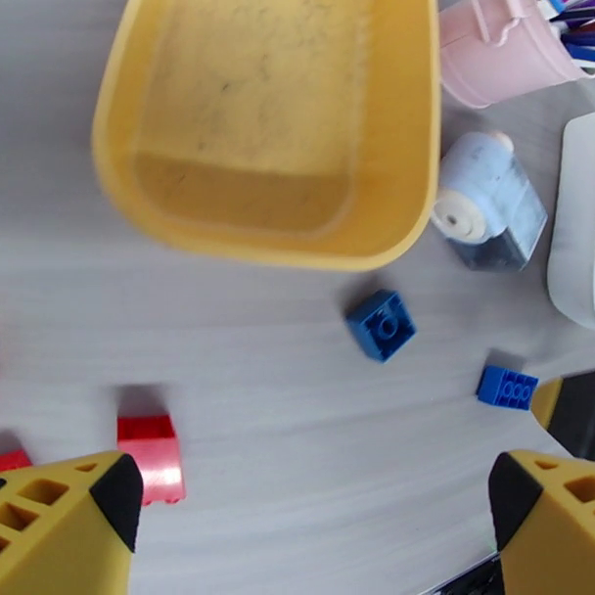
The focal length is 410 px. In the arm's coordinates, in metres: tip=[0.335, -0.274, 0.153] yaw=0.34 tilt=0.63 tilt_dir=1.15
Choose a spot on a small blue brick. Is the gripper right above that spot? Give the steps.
Small blue brick: pixel (382, 326)
Where the gripper would land: (188, 369)
Offset right in the picture ≈ 0.111 m
Offset up in the picture ≈ 0.021 m
Picture right, in the arm's axes = (cos(yaw), sin(yaw)) = (cos(0.34), sin(0.34)) = (0.943, 0.333)
Picture up, in the arm's axes = (-sin(yaw), cos(yaw)) = (-0.333, 0.943)
Move = offset right · picture right + offset up · picture up = 0.111 · (0.943, 0.333) + 0.021 · (-0.333, 0.943) = (0.098, 0.057) m
Goal = tip + move = (0.335, -0.274) + (0.098, 0.057) = (0.433, -0.217) m
Length of the move = √(0.098² + 0.057²) = 0.113 m
Lined up (within 0.02 m)? 0.113 ≥ 0.02, so no
